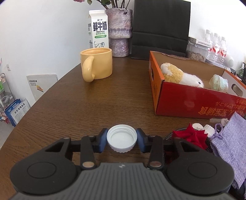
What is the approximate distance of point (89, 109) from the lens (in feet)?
0.71

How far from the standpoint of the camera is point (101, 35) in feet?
1.36

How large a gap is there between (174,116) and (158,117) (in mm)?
32

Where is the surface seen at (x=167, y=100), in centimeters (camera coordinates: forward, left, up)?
(18.0, -7.5, 0.3)

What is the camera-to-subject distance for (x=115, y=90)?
0.898 feet

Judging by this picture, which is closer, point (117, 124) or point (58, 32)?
point (117, 124)

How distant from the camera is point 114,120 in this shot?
196 mm

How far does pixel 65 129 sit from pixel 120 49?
44.1 centimetres

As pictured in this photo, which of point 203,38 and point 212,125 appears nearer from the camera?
point 212,125

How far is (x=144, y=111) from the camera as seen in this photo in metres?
0.21

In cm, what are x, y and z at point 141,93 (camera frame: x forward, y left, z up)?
(26.5, -4.5, 2.2)

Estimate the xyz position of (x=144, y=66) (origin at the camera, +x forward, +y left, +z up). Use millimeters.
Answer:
(409, -84, 133)

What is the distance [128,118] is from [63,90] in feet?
0.64

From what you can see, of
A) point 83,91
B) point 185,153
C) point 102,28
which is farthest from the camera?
point 102,28

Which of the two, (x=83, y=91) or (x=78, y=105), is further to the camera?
(x=83, y=91)

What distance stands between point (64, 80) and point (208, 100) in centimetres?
37.7

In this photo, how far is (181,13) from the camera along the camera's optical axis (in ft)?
1.09

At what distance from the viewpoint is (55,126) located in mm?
178

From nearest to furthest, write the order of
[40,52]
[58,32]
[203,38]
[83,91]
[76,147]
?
[76,147] → [83,91] → [203,38] → [58,32] → [40,52]

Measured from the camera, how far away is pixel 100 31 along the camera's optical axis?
0.40 meters

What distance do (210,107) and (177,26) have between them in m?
0.40

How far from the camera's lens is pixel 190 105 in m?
0.18

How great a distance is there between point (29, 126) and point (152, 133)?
9.24 inches
